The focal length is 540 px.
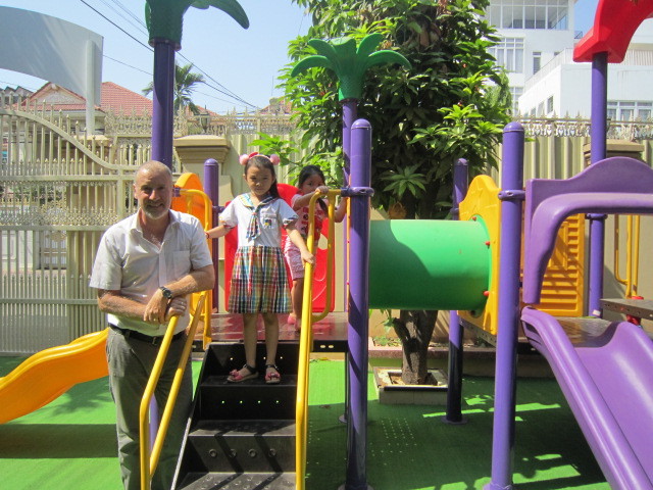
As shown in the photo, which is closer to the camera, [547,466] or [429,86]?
[547,466]

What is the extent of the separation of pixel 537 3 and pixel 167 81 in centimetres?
3990

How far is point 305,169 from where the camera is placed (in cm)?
443

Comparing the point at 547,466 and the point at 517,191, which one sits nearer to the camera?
the point at 517,191

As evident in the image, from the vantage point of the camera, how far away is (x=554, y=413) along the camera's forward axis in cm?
532

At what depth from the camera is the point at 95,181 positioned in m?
7.16

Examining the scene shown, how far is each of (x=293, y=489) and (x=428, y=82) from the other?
12.7ft

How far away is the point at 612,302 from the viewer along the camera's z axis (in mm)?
4086

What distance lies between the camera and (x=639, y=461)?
2682mm

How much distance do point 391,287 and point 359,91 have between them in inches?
66.1

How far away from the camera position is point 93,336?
4.32 m

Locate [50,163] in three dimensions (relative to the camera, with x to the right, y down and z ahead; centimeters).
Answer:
(-364, -107, 713)

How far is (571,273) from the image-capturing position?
4277 millimetres

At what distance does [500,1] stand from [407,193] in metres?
36.2

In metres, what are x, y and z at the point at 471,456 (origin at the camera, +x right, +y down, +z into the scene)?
(1.15, 1.67, 4.26)

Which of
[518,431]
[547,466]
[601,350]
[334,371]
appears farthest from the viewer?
[334,371]

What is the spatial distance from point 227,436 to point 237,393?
33 cm

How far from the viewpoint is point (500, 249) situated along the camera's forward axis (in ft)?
11.9

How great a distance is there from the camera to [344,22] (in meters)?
5.51

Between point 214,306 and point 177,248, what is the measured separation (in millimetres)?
2549

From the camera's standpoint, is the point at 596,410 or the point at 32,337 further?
the point at 32,337

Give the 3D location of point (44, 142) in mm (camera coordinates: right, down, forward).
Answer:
(-3734, -1357, 7160)

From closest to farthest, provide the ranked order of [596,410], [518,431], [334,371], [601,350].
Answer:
[596,410]
[601,350]
[518,431]
[334,371]
